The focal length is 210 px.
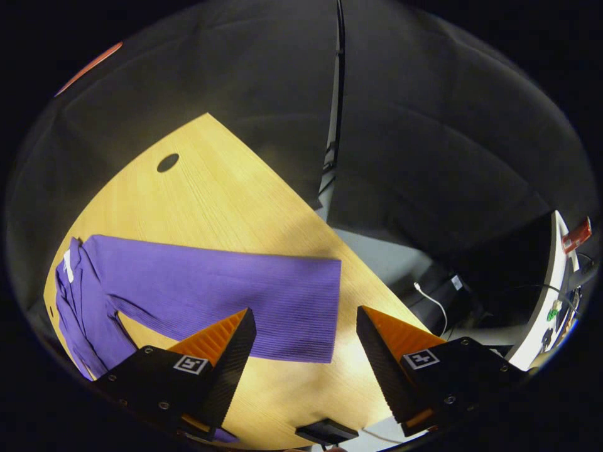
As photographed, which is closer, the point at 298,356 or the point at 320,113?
the point at 298,356

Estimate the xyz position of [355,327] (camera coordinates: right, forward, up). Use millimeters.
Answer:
(56, 180, -119)

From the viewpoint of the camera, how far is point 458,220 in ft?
1.946

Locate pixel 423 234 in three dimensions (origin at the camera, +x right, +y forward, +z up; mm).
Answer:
(562, 813, -40)

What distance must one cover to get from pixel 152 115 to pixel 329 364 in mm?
583

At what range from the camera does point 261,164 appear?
11.49 inches

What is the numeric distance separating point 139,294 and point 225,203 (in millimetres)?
200

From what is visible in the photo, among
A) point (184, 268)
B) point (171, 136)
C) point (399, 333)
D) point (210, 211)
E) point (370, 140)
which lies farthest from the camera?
point (370, 140)

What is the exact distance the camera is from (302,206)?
0.251 m

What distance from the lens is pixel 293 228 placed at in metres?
0.237

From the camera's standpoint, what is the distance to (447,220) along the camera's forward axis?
2.110 ft

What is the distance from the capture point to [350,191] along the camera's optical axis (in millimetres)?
908

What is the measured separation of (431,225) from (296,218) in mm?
740

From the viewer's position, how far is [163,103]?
276 millimetres

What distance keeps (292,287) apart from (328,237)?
76 mm

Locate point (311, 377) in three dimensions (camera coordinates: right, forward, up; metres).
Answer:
(0.011, 0.156, -0.182)

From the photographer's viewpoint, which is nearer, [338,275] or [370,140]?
[338,275]

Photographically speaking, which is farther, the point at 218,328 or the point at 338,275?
the point at 338,275

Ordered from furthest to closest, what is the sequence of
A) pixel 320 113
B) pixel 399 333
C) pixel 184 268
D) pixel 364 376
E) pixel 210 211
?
pixel 320 113 → pixel 210 211 → pixel 184 268 → pixel 364 376 → pixel 399 333

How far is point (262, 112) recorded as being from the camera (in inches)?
17.84

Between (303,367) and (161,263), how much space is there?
9.04 inches

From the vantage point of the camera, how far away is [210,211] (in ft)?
0.844

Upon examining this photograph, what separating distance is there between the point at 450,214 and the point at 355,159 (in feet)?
1.444
